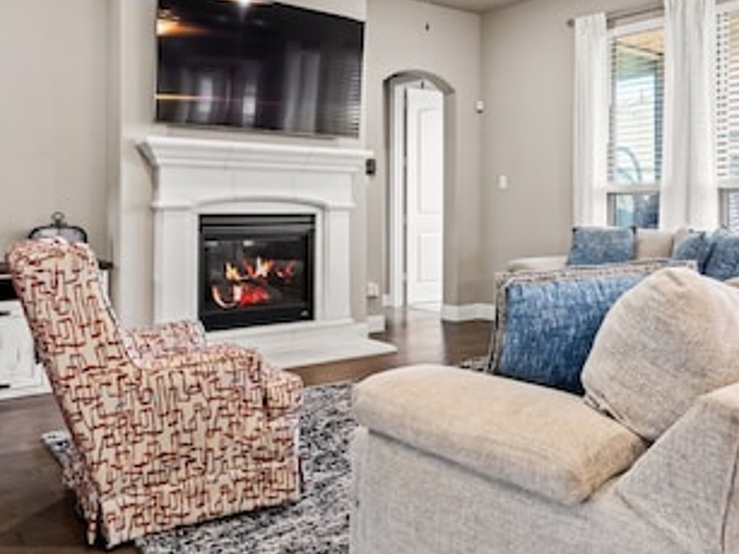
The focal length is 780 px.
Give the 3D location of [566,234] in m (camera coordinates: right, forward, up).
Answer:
(1.68, 6.49, 0.36)

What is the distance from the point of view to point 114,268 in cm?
507

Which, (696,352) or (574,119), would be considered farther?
(574,119)

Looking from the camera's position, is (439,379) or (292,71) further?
(292,71)

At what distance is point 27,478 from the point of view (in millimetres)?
3305

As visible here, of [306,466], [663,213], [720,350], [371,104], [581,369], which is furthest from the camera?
[371,104]

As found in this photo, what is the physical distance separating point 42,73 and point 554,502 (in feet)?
15.0

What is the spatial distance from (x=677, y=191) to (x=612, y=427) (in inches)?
173

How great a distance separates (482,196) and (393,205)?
1.00 metres

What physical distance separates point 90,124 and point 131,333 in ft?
7.62

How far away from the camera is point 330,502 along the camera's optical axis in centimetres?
290

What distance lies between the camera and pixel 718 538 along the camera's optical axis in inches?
46.8

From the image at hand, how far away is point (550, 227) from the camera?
6617 mm

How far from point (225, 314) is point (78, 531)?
2.76 metres

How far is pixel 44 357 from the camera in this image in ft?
8.34

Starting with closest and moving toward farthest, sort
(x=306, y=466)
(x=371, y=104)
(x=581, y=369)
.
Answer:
1. (x=581, y=369)
2. (x=306, y=466)
3. (x=371, y=104)

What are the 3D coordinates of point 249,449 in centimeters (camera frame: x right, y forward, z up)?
(-40, 280, -58)

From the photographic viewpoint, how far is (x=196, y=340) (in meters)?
3.37

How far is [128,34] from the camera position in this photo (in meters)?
4.92

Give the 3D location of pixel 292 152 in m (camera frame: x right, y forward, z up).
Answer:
(-0.54, 5.58, 0.90)

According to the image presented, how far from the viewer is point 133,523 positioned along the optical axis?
8.64 ft

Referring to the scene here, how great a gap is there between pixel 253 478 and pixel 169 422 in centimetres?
37

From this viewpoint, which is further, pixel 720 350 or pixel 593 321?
pixel 593 321
